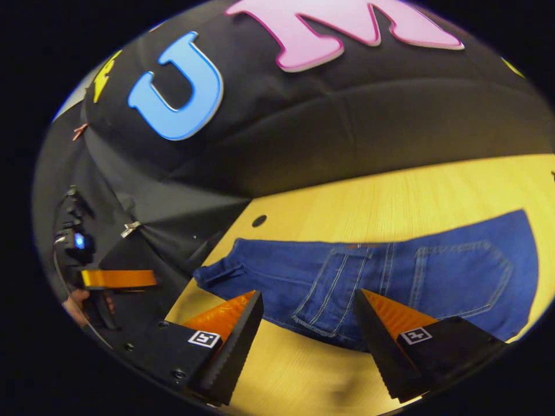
| nearer item, the surface at (197, 89) vs the surface at (444, 276) | The surface at (444, 276) |
| depth excess of the worktop at (393, 197) over the surface at (415, 108) | 4.2 inches |
| the surface at (254, 118) depth estimate | 13.5 inches |
| nearer item, the surface at (244, 108) vs the surface at (369, 118) | The surface at (369, 118) |
| the surface at (296, 151) depth estimate | 15.6 inches |
